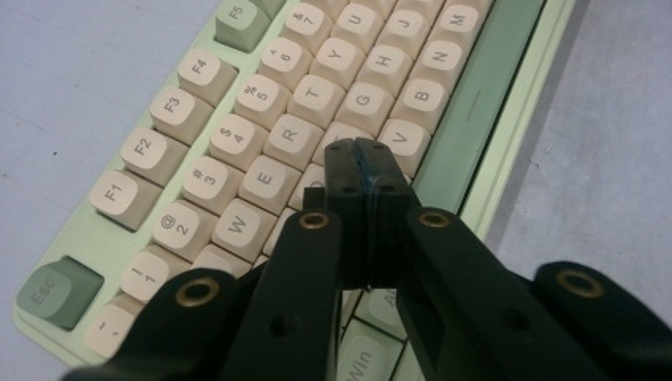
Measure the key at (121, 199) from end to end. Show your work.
True size ≈ 1.7 cm
Endpoints: (111, 218), (135, 175)
Size in the image = sqrt((135 - 111)^2 + (218 - 175)^2) = 49 px
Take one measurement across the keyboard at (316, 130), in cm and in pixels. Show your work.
True size ≈ 19.5 cm
Endpoints: (76, 209), (554, 52)
Size in the image = sqrt((554 - 76)^2 + (209 - 52)^2) = 503 px
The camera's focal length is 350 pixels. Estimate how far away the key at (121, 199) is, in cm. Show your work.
Distance = focal length * true size / size in the image = 350 * 1.7 / 49 = 12.1 cm
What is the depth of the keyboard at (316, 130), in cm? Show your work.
Distance = focal length * true size / size in the image = 350 * 19.5 / 503 = 13.6 cm
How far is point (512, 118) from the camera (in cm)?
12.7
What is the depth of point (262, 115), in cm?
12.9
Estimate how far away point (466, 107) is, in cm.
12.2
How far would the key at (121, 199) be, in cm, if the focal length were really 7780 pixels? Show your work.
Distance = focal length * true size / size in the image = 7780 * 1.7 / 49 = 269.9 cm
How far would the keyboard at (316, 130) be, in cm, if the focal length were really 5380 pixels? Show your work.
Distance = focal length * true size / size in the image = 5380 * 19.5 / 503 = 208.6 cm
